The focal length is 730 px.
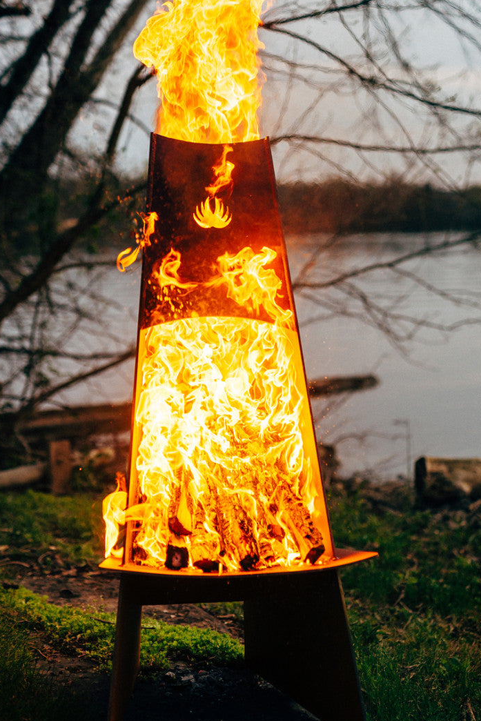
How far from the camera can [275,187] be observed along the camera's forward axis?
3188mm

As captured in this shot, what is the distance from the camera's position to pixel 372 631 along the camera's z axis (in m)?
4.06

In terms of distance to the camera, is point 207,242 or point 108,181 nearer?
point 207,242

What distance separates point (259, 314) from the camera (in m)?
3.18

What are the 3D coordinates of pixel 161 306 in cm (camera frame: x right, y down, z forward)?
(-34, -23, 314)

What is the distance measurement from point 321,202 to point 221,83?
3638mm

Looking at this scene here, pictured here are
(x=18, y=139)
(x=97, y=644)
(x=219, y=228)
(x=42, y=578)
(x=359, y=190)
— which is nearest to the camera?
(x=219, y=228)

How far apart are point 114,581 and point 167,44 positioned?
11.0 feet

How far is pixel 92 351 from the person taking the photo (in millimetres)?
8656

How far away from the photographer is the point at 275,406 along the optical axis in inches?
127

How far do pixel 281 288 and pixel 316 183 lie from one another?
3895 mm

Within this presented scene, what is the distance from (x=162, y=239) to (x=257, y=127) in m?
0.87

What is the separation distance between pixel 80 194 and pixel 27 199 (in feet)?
3.39

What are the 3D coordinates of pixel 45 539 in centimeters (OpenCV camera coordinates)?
(-144, 133, 559)

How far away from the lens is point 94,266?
820cm

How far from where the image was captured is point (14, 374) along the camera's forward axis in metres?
8.60

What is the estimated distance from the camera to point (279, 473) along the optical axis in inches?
126

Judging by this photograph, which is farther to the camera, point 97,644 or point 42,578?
point 42,578

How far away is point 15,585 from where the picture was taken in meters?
4.48

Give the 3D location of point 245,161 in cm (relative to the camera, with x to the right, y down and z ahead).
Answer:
(2, -87, 315)

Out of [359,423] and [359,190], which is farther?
[359,423]

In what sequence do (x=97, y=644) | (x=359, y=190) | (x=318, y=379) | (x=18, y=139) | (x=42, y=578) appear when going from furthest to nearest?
(x=318, y=379) > (x=18, y=139) > (x=359, y=190) > (x=42, y=578) > (x=97, y=644)

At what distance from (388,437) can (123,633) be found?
819 cm
